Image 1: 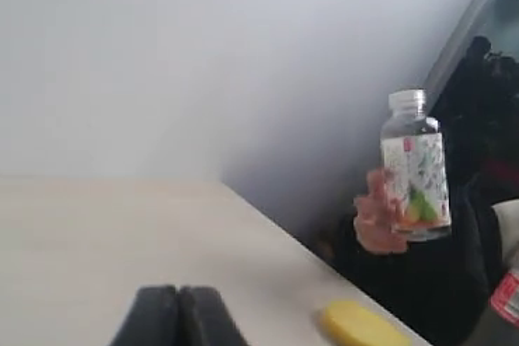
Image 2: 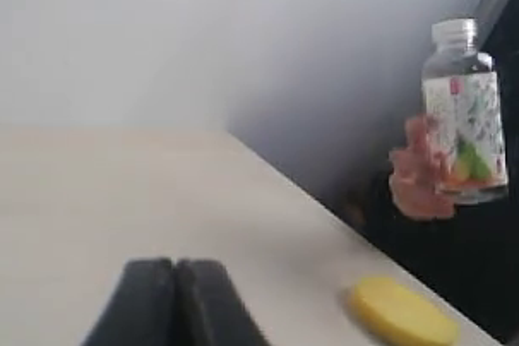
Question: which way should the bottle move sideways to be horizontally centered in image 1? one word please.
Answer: left

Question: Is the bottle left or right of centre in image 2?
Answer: right

